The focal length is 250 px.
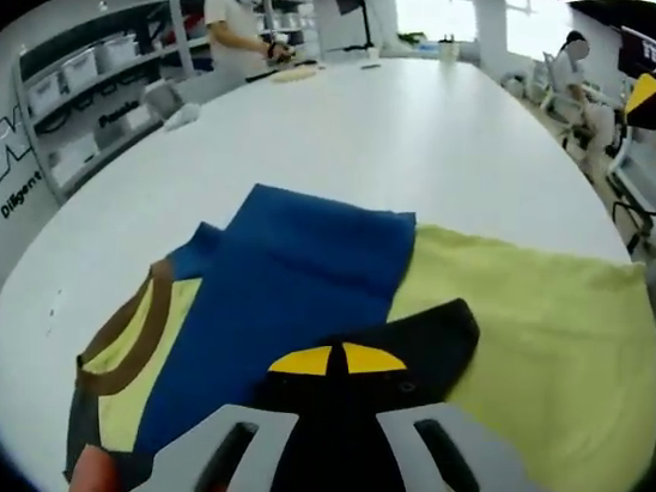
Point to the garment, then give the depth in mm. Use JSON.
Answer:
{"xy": [293, 278], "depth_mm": 158}

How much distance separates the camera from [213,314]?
5.73 inches

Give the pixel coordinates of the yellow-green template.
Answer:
(546, 339)

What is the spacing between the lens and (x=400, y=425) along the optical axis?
1.98 inches

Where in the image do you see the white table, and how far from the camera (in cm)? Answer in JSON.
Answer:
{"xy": [425, 123], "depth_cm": 33.5}

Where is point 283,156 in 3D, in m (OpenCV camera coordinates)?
(-0.058, -0.115, 0.310)

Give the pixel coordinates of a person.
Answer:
[240, 16]

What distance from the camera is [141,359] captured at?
0.124 metres

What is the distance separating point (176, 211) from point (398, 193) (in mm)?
243

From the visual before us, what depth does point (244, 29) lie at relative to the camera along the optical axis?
3.073 feet

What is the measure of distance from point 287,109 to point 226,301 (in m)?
0.477

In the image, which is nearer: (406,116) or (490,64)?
(406,116)

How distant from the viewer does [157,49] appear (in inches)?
52.28

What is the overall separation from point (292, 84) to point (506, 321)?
36.77 inches

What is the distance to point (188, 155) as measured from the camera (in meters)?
0.398

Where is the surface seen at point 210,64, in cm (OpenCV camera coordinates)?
(-145.6, -216.4, 224.7)

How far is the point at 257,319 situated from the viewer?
0.141 meters

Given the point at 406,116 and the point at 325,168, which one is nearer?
the point at 325,168

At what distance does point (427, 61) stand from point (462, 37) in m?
4.295

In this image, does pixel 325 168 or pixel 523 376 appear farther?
pixel 325 168

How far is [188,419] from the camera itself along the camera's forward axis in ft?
0.319
